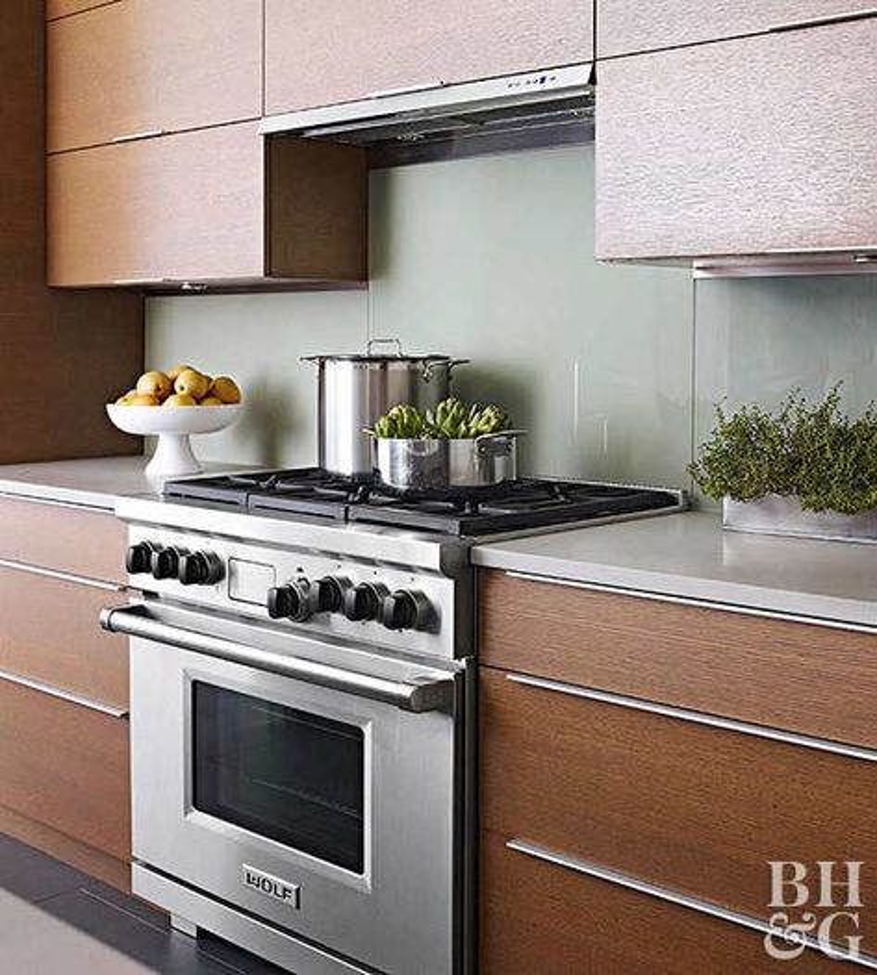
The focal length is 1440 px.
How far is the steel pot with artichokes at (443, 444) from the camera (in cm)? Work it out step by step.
Opposite edges: (370, 440), (522, 431)
Real span ≈ 28.0 cm
Span in the image = √((522 - 370)² + (440 - 431)²) = 152 px
Depth = focal length × real span / span in the image = 1440 × 28.0 / 152 = 265.3 cm
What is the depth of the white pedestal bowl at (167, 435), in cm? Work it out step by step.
Opposite edges: (106, 412), (241, 413)
Real span ≈ 31.5 cm
Span in the image = √((241 - 106)² + (413 - 412)²) = 135 px
Depth = focal length × real span / span in the image = 1440 × 31.5 / 135 = 336.0 cm
